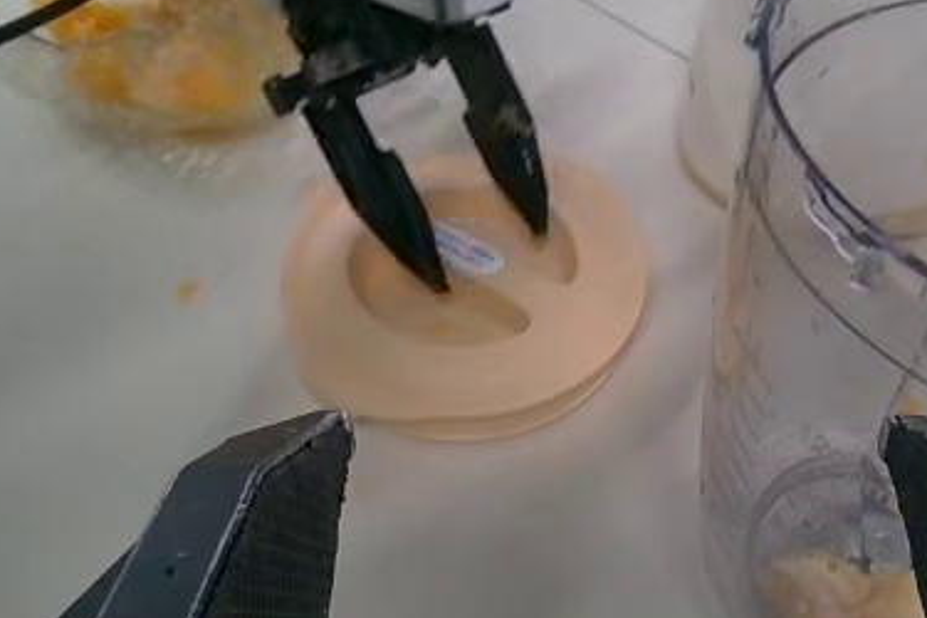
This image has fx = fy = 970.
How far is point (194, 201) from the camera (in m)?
0.397
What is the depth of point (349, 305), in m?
0.351
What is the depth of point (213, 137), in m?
0.414
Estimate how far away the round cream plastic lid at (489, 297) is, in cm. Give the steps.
Physical size: about 13.4 cm
Endpoints: (283, 297), (643, 297)
Apparent size = 643 - 283 = 360 px
Depth = focal length * physical size / apparent size = 970 * 13.4 / 360 = 36.1 cm
